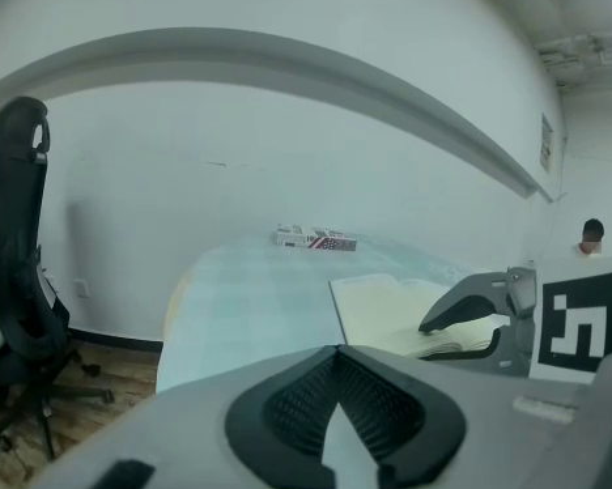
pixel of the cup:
No cup in view.
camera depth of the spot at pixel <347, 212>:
929 mm.
